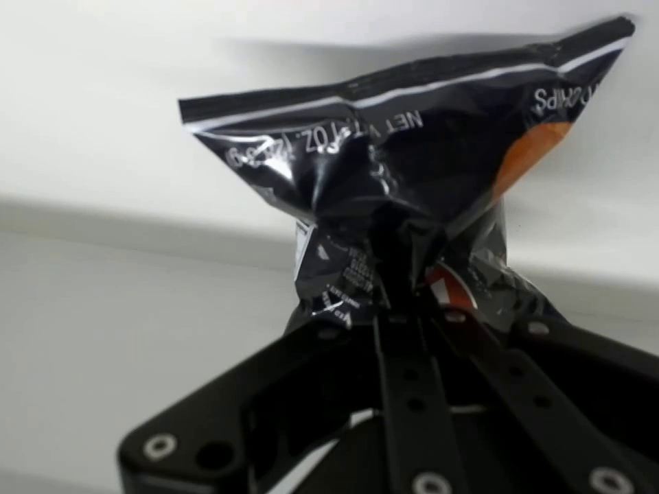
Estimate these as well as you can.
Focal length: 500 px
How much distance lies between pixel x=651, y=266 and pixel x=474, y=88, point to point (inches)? Approx. 10.0 inches
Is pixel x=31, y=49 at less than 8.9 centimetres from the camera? Nope
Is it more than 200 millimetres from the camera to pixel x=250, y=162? Nope
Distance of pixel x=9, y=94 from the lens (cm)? Approx. 24.6 centimetres
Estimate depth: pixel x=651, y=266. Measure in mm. Approx. 316 millimetres
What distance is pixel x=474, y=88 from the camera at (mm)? Approx. 126 millimetres
